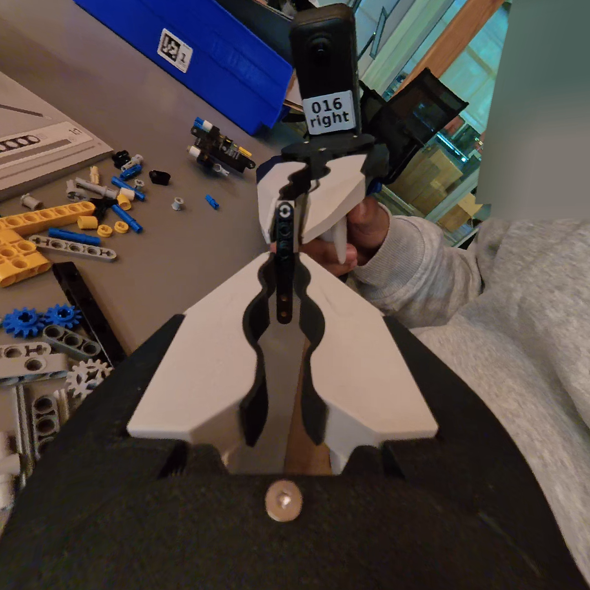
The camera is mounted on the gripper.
Relative to the camera, point [284, 99] sits at a depth of 44 cm.
Of the two, the blue bin at [173, 15] and the black beam at [283, 267], the farther is the blue bin.
The photo places the grey worktop at [157, 104] at a depth of 33 cm.
